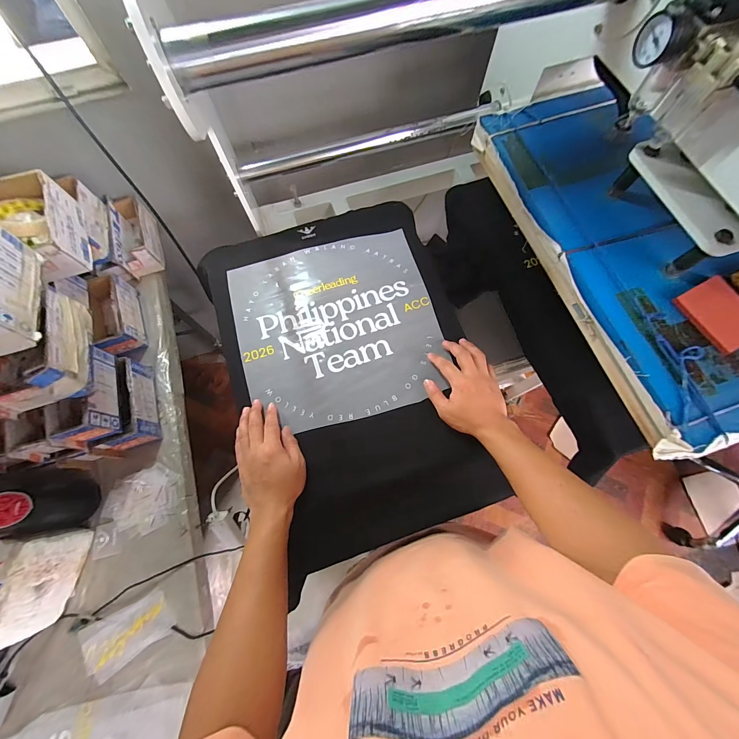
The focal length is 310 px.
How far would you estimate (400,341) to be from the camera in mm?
542

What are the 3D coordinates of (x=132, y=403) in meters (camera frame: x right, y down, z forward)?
(-0.435, 0.063, 0.571)

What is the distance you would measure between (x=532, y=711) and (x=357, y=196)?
92.5cm

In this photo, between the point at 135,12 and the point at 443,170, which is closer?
the point at 135,12

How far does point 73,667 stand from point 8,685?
0.10 metres

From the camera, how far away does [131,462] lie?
60.4 centimetres

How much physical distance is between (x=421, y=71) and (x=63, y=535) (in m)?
1.20

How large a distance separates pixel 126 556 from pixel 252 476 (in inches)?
14.20

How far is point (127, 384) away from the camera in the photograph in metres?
0.58

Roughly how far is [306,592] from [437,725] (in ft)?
1.70

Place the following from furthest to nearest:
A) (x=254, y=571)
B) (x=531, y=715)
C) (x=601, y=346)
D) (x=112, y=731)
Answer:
(x=112, y=731), (x=601, y=346), (x=254, y=571), (x=531, y=715)

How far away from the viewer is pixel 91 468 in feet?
2.01

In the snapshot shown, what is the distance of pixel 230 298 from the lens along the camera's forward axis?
1.867 feet

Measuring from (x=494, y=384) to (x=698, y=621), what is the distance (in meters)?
0.31

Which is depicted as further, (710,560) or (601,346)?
(710,560)

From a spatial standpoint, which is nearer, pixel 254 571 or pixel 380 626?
pixel 380 626

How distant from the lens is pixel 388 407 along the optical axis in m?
0.50

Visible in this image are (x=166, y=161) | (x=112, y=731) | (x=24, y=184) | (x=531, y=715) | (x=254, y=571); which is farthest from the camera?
(x=166, y=161)

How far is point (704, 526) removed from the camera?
49.77 inches

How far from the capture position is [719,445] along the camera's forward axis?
0.36m

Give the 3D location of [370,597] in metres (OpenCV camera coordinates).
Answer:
(0.002, 0.247, 0.336)

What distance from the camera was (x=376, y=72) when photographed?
0.73 meters

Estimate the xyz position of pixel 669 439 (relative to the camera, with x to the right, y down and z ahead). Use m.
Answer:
(0.368, 0.086, 0.381)
